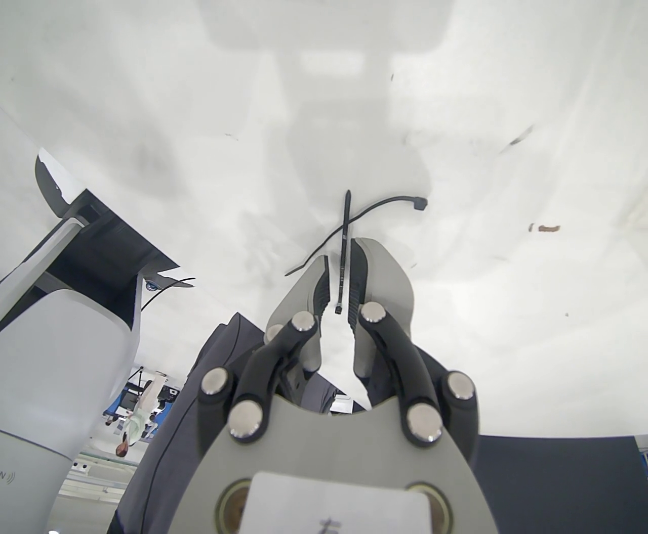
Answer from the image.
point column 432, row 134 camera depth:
8 cm
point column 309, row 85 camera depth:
7 cm
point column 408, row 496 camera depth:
4 cm
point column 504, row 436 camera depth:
44 cm
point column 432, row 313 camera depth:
16 cm
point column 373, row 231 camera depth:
11 cm
